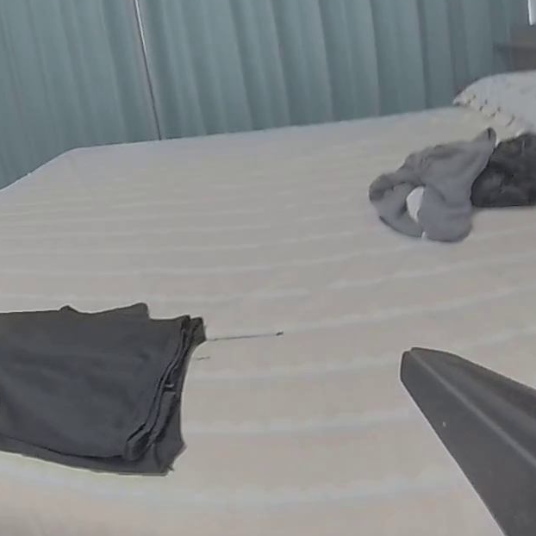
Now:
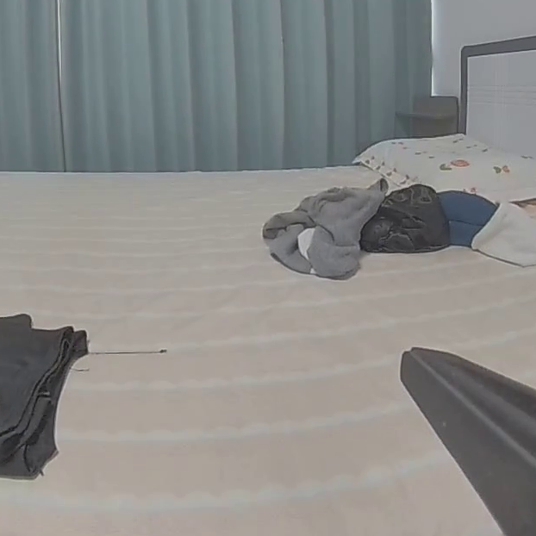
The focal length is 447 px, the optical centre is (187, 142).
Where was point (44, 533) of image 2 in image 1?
[178, 528]
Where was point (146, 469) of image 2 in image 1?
[271, 461]
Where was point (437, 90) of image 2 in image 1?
[535, 17]
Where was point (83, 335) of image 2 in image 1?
[199, 322]
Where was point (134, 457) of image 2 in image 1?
[259, 448]
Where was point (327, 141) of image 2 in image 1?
[423, 80]
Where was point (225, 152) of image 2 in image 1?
[319, 101]
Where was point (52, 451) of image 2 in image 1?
[180, 447]
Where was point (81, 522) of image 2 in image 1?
[212, 517]
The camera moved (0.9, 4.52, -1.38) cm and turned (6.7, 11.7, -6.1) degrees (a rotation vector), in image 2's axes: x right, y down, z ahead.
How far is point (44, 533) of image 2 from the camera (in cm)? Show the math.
Same point in image 1: (178, 528)
Lens distortion: too large to triangulate
Depth by eye ≈ 25.0 cm
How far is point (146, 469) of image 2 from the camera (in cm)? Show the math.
Same point in image 1: (271, 461)
Lens distortion: too large to triangulate
Depth by eye ≈ 31.3 cm
